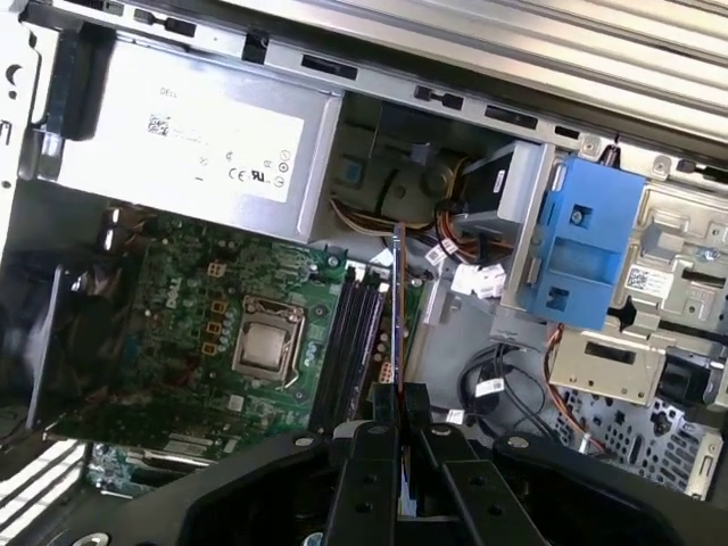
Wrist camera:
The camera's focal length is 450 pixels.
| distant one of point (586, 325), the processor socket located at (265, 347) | processor socket located at (265, 347) |
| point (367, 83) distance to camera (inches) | 8.5 |
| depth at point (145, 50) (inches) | 8.6 |
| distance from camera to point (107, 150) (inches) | 8.8 |
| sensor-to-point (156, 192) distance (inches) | 8.9 |
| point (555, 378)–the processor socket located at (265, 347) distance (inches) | 9.0 |
